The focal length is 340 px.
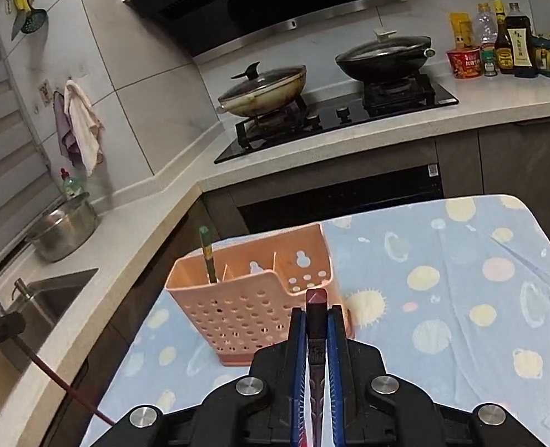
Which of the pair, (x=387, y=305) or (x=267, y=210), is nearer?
(x=387, y=305)

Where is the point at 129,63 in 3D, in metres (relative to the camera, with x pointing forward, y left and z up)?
(0.970, 0.492, 0.521)

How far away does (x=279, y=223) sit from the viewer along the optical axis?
3.414 feet

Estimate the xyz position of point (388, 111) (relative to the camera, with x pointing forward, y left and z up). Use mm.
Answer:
(910, -318, 324)

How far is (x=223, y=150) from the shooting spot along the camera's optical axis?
1.198 metres

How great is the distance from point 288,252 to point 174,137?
0.925 meters

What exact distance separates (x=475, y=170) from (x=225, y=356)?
77.6 centimetres

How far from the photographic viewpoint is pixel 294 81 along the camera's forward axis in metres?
1.055

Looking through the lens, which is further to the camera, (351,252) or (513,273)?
(351,252)

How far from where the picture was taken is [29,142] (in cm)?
103.7

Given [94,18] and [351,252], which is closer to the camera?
[351,252]

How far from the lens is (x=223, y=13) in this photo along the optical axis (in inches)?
44.02

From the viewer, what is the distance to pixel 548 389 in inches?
9.04

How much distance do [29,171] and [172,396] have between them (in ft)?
3.537

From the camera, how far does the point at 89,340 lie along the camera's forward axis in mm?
549

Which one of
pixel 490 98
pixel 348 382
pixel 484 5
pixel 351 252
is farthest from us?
pixel 484 5

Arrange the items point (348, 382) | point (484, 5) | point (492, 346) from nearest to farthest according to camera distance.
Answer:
point (348, 382) < point (492, 346) < point (484, 5)

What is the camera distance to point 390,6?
3.567 ft

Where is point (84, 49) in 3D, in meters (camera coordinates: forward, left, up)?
(0.845, 0.605, 0.531)

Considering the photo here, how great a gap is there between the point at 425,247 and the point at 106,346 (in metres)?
0.609

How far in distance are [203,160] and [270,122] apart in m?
0.266

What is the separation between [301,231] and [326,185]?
1.879ft

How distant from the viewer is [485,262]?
40.9 cm
